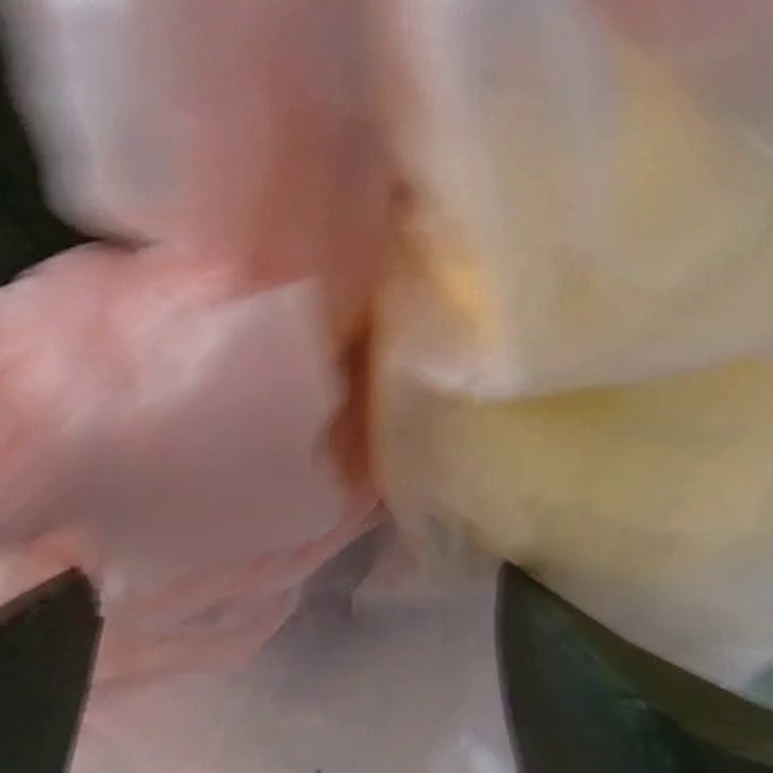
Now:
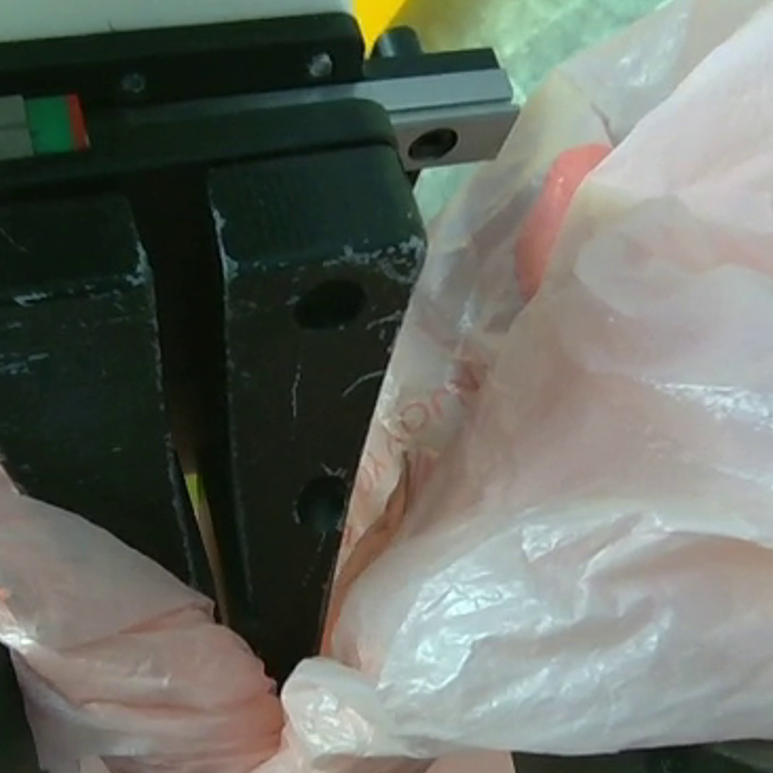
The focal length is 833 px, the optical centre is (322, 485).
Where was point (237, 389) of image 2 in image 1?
out of view
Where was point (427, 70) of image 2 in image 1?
out of view
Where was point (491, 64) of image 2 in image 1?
out of view
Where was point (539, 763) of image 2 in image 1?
on the gripper
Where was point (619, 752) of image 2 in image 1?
on the gripper
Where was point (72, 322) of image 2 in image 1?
out of view
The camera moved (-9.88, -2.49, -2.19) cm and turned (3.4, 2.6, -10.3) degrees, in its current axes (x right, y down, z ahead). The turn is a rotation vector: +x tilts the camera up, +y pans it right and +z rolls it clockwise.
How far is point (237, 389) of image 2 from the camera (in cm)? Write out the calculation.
Same point in image 1: out of view, so can't triangulate
Depth ≈ 9.0 cm
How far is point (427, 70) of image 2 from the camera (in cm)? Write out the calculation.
Same point in image 1: out of view, so can't triangulate
Depth ≈ 9.4 cm
